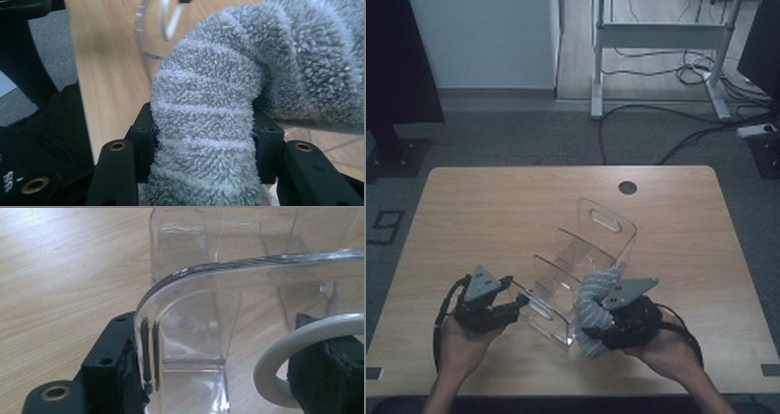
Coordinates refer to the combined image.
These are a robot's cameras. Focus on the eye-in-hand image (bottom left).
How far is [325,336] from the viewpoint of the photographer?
0.086 metres

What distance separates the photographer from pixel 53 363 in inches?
8.80

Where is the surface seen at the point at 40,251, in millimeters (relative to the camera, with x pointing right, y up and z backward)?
(-126, 53, -307)

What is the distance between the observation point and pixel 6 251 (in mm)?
306

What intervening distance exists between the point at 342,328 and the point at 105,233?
0.281m

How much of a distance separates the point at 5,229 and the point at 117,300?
0.486 ft

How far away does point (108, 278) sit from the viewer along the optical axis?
284 mm

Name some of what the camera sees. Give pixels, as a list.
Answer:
- rounded clear wall [332,281]

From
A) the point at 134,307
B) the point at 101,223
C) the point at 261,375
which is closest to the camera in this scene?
the point at 261,375

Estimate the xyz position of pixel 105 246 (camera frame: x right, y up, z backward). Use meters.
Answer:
(-0.070, 0.058, -0.313)

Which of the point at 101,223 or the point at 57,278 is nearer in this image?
the point at 57,278

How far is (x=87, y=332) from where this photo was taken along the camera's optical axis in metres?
0.242

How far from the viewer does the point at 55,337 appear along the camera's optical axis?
239mm

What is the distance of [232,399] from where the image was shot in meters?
0.201

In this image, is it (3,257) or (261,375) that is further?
(3,257)

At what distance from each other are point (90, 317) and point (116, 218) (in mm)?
136

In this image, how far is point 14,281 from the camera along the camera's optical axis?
278 mm

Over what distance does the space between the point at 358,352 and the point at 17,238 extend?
31.8 cm
